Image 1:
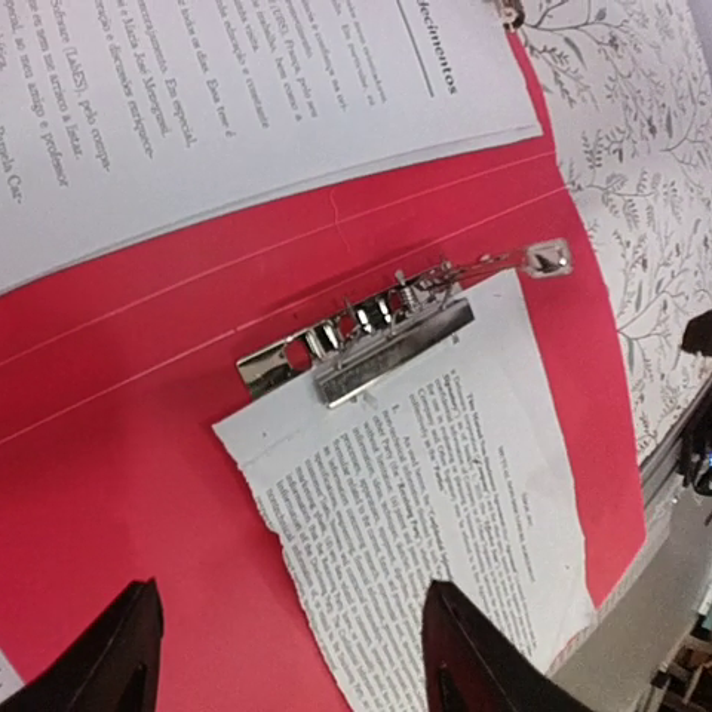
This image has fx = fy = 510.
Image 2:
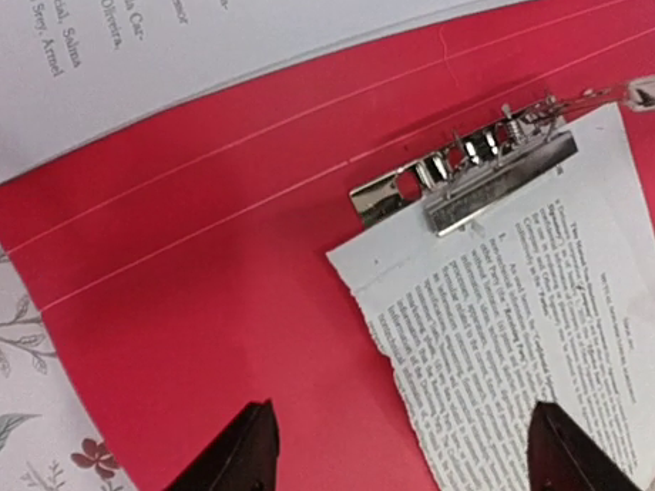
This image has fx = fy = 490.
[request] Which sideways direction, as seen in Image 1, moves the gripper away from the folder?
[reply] Right
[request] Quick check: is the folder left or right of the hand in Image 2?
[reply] Left
